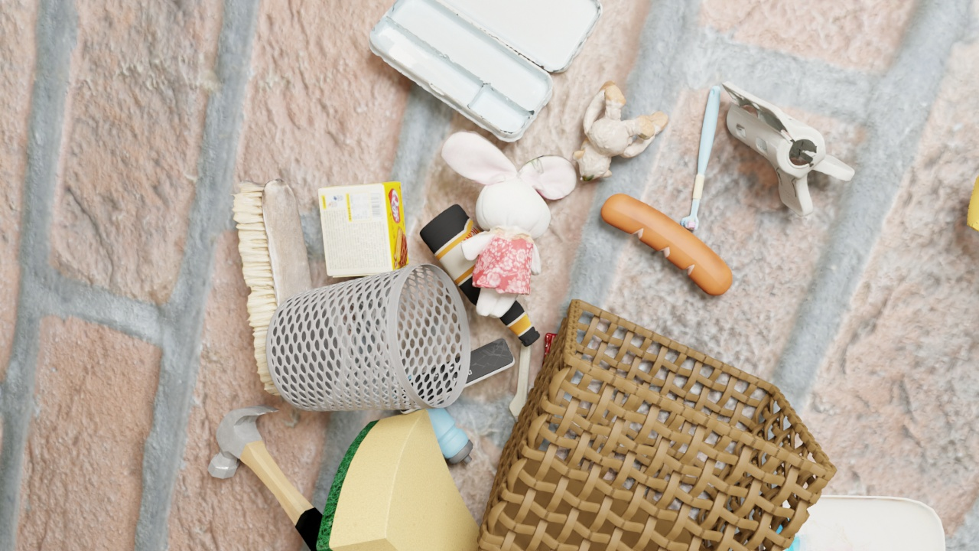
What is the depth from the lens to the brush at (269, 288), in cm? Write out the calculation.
Edges: (245, 182), (277, 395)
Physical size across the view ≈ 26.5 cm
Size in the image = √((277 - 245)² + (395 - 182)²) = 215 px
Focal length ≈ 700 px
Distance from the camera = focal length · physical size / size in the image = 700 · 26.5 / 215 = 86.3 cm
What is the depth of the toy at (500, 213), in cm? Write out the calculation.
Edges: (481, 136), (481, 316)
Physical size across the view ≈ 19.4 cm
Size in the image = 316 - 136 = 180 px
Distance from the camera = focal length · physical size / size in the image = 700 · 19.4 / 180 = 75.4 cm
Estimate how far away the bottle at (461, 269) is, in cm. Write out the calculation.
Edges: (437, 215), (529, 346)
Physical size across the view ≈ 18.5 cm
Size in the image = √((529 - 437)² + (346 - 215)²) = 160 px
Distance from the camera = focal length · physical size / size in the image = 700 · 18.5 / 160 = 80.9 cm
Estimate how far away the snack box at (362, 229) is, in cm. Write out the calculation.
Edges: (359, 184), (367, 275)
Physical size across the view ≈ 10.8 cm
Size in the image = √((367 - 359)² + (275 - 184)²) = 91 px
Distance from the camera = focal length · physical size / size in the image = 700 · 10.8 / 91 = 83.1 cm
